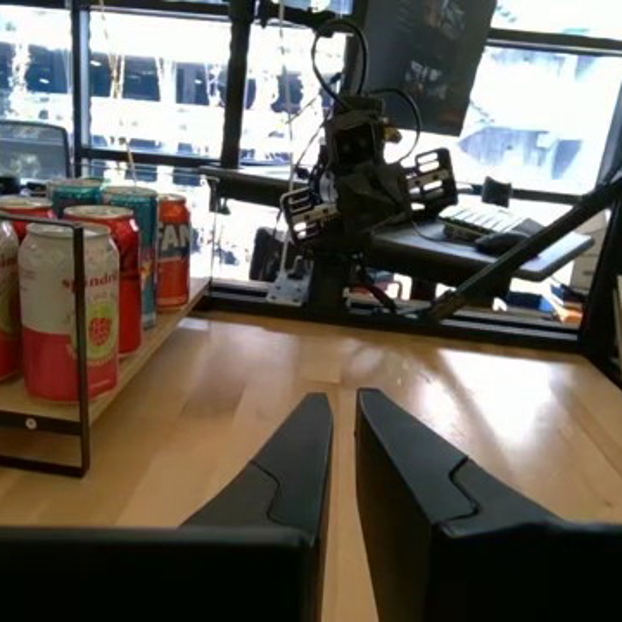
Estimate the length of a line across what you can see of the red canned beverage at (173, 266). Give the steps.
Actual size ≈ 11.9 cm
Opposite edges: (173, 196), (173, 308)
Size in pixels = 308 - 196 = 112 px
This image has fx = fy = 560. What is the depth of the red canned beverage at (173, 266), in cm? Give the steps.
Depth = focal length * actual size / size in pixels = 560 * 11.9 / 112 = 59.5 cm
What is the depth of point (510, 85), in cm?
331.8
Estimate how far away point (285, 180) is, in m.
1.149
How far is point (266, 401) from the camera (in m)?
0.530
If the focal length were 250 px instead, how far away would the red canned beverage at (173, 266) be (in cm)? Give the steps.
Depth = focal length * actual size / size in pixels = 250 * 11.9 / 112 = 26.6 cm
